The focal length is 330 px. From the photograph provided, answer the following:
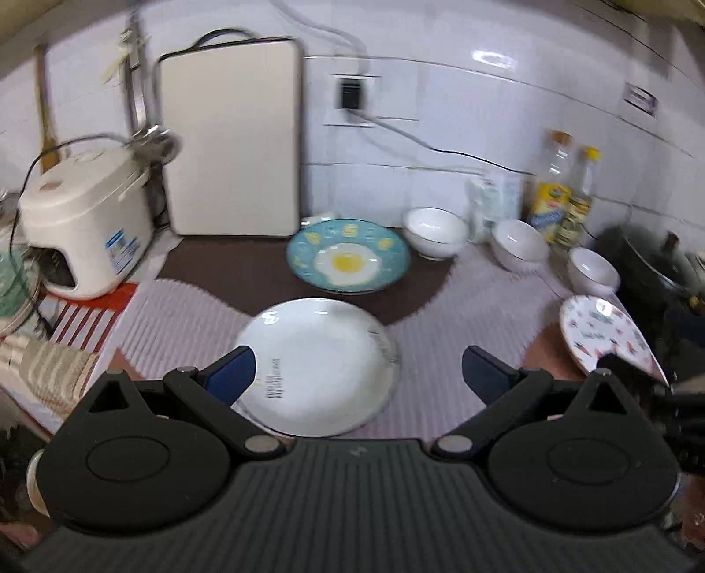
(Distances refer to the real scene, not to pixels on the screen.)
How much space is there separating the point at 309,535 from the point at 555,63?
71.4 cm

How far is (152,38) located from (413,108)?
1.715 ft

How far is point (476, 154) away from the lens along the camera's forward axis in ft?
1.90

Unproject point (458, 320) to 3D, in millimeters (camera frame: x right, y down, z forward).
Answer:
(158, 73, 476)

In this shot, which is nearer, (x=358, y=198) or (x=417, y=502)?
(x=417, y=502)

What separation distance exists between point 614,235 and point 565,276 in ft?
0.88

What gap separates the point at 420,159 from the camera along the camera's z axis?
59.0cm

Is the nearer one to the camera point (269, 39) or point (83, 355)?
point (83, 355)

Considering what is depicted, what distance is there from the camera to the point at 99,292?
0.44 metres

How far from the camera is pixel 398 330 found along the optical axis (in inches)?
17.97

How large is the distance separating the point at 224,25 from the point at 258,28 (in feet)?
0.21

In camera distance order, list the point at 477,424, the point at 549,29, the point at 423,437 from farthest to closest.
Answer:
the point at 549,29 → the point at 423,437 → the point at 477,424

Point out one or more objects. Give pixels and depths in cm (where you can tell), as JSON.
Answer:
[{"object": "bottles", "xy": [560, 194], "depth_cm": 54.6}, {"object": "fried-egg design", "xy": [348, 256], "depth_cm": 57.7}, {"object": "patterned pink-and-white plate", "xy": [604, 335], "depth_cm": 44.3}, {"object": "plain white plate", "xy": [317, 366], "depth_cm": 39.8}, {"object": "dark pot", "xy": [652, 260]}]

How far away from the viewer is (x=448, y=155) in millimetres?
582

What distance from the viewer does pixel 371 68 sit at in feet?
1.58

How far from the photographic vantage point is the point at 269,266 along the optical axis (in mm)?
549

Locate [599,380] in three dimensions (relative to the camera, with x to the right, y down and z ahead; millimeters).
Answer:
(72, 32, 72)

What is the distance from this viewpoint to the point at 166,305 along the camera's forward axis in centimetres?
46.4
